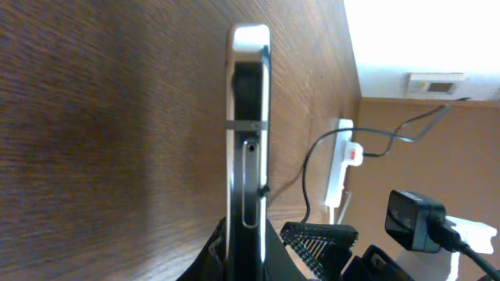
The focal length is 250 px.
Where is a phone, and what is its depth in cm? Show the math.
Position in the image: (248, 36)
Edge pixels: (226, 152), (267, 152)
Size in pixels = 267 − 226 = 41 px
Actual size ≈ 1.1 cm
Distance from the camera = focal length × actual size ÷ size in pixels = 250 × 1.1 ÷ 41 = 6.7 cm
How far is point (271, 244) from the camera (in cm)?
7.1
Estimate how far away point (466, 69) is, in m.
0.631
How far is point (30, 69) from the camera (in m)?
0.083
